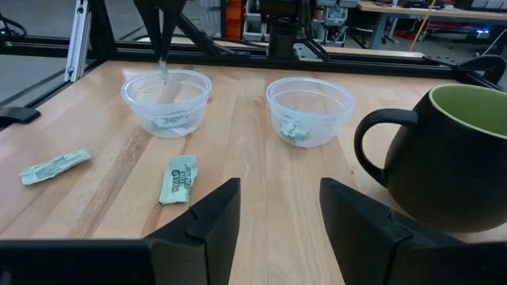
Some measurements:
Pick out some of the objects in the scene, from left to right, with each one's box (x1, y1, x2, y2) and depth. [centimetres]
small green packet: [20, 150, 91, 185], 25.0 cm
clear plastic container: [121, 70, 212, 138], 28.1 cm
small green packet: [150, 114, 189, 128], 29.5 cm
small green packet: [158, 155, 198, 204], 25.7 cm
clear plastic container: [266, 78, 355, 147], 36.0 cm
small green packet: [280, 118, 310, 142], 29.8 cm
black mug: [354, 84, 507, 232], 17.9 cm

